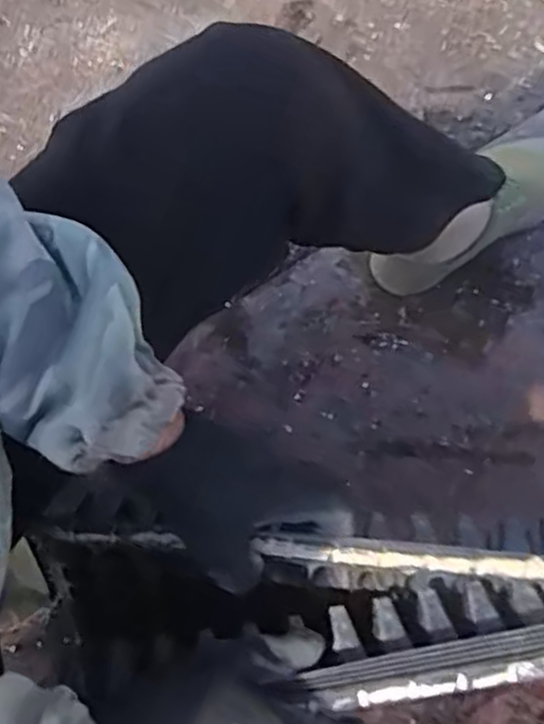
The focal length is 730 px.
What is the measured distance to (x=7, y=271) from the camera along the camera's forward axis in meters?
0.36

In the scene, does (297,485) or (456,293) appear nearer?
(297,485)

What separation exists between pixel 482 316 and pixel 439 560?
390mm

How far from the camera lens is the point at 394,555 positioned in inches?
16.75

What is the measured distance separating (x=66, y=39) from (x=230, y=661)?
783mm

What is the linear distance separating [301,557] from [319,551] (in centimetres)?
1.1

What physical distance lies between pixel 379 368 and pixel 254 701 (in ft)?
1.39

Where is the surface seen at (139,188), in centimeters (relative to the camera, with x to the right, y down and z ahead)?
(-8.5, -11.0, 45.1)

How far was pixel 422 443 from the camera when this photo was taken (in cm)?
71.9

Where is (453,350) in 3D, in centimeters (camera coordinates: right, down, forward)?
(17.2, -1.3, 75.3)

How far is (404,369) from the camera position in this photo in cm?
74.3

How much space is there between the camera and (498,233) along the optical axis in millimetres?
748

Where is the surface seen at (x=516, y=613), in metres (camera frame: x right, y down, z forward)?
(0.128, 0.134, 0.428)

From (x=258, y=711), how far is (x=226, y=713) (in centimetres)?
1.6

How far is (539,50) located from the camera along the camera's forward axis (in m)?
0.89

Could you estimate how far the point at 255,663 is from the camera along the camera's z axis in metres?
0.38

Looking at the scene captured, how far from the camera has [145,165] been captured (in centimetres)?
44.4

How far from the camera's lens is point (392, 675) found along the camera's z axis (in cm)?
39.5

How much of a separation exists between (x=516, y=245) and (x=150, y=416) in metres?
0.53
